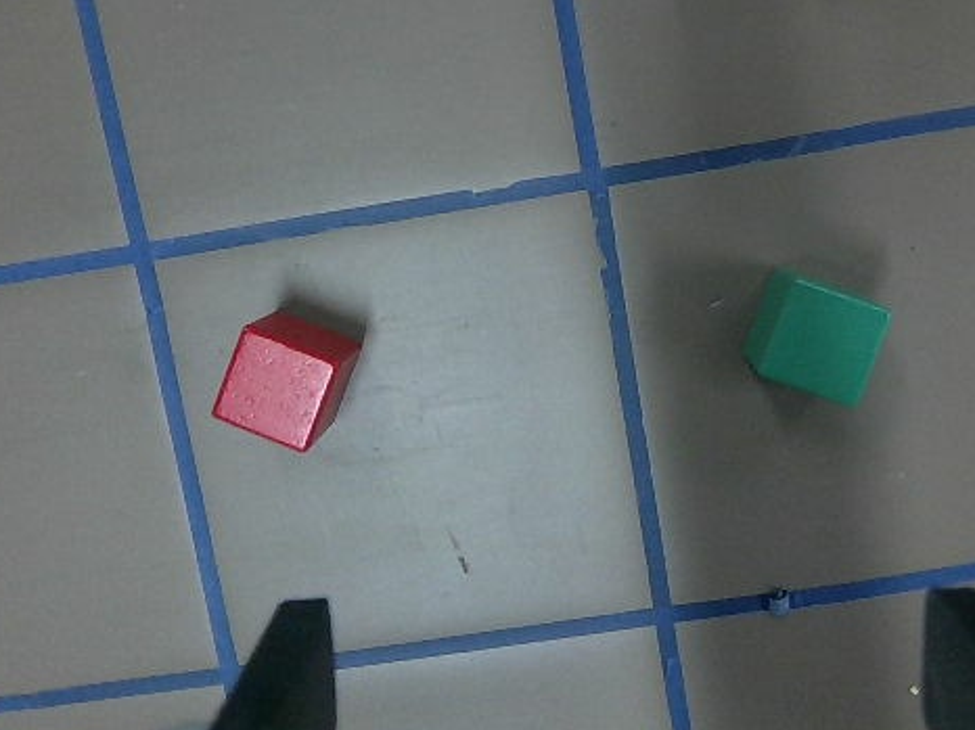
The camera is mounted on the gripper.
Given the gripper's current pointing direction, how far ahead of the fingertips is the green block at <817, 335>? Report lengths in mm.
292 mm ahead.

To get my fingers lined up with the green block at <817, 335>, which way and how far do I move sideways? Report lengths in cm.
11.1 cm right, approximately.

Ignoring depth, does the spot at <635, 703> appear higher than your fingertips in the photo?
No.

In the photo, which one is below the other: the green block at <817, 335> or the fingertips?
In the photo, the fingertips are below the green block at <817, 335>.

